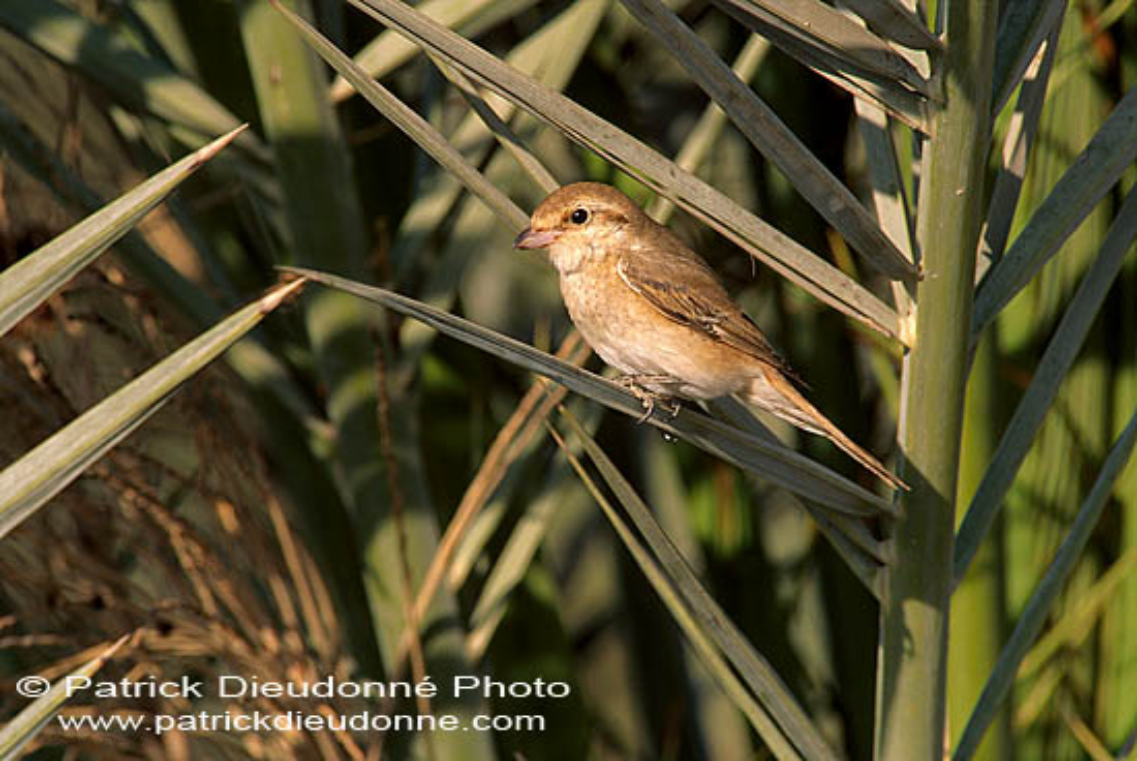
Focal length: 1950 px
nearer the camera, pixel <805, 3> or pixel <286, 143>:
pixel <805, 3>
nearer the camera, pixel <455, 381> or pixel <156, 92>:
pixel <156, 92>
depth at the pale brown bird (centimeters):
74.8
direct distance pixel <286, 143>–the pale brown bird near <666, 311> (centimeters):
15.7
